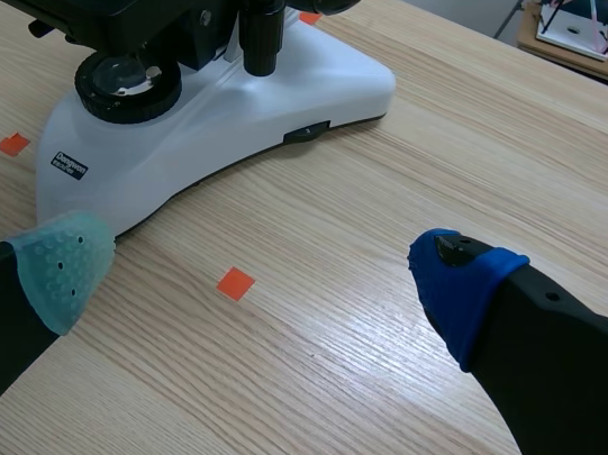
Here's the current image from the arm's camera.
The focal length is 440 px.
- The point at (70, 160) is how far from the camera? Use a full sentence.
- The range from the camera to the point at (70, 160) is 26.6 cm.
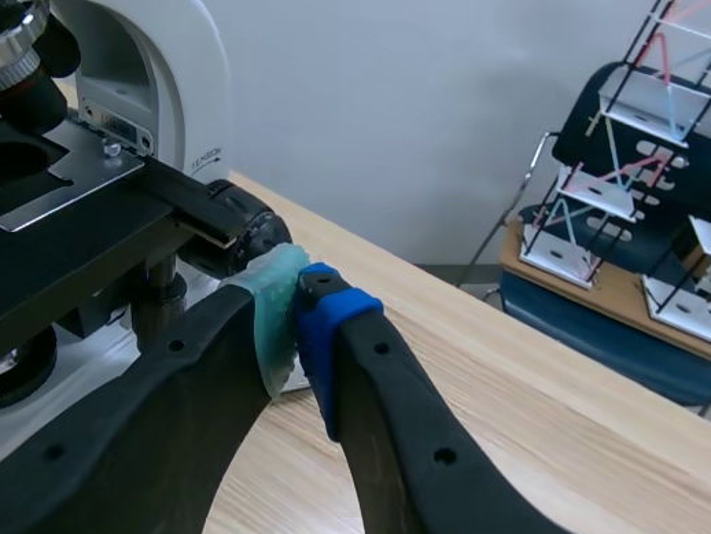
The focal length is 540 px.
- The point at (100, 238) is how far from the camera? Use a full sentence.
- The range from the camera to the point at (100, 238) is 20.2 cm.
